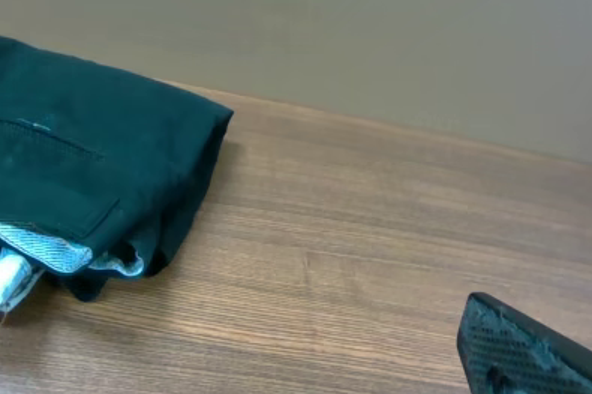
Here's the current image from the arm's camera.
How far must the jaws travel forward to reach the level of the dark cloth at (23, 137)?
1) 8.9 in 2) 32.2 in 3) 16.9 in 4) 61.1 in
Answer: 1
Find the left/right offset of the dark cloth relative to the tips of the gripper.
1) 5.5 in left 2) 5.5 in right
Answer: 1
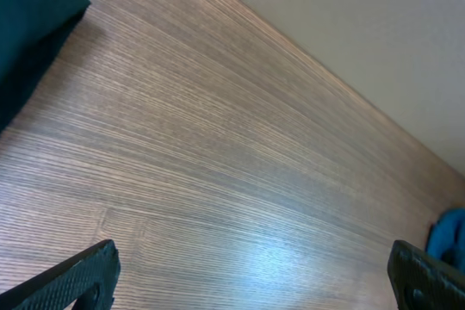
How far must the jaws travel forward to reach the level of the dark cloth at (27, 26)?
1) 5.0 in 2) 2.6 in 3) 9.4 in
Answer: 1
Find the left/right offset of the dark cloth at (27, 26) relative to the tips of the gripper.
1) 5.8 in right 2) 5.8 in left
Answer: 2
